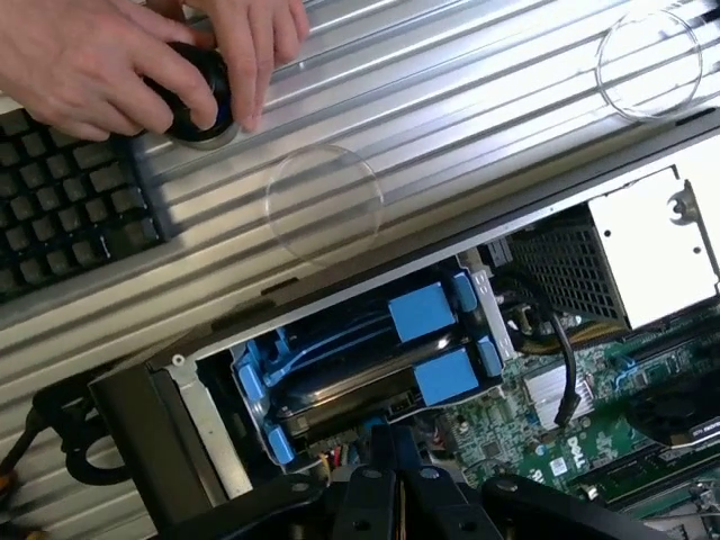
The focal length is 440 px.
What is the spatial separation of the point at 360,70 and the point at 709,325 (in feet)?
1.15

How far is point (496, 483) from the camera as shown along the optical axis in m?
0.10

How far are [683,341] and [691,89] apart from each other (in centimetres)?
21.3

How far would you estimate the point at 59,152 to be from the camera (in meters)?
0.32

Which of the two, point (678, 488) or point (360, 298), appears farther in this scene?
point (678, 488)

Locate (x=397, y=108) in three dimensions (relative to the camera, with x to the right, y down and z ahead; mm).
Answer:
(31, -136, 359)

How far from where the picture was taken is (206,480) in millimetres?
187

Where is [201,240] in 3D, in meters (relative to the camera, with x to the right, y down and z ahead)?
(-0.126, -0.028, 0.355)

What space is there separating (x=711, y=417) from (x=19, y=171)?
506 mm

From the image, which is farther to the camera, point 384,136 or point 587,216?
point 384,136

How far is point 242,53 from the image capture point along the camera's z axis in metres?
0.28

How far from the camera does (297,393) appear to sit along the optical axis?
0.22 m

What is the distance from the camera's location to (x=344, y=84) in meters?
0.35

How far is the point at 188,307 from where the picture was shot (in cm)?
35.8

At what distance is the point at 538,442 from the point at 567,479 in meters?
0.04

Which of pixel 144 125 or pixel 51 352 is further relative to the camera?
pixel 51 352

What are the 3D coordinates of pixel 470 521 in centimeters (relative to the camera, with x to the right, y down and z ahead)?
(2.0, 4.5, 8.1)

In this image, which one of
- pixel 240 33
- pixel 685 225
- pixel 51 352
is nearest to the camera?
pixel 685 225

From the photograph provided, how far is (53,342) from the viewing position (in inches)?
13.82

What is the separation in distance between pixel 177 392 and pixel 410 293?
10.9cm

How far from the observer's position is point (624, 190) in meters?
0.20

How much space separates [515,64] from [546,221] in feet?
0.68

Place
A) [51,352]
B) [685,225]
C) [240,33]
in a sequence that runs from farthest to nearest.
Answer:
[51,352], [240,33], [685,225]
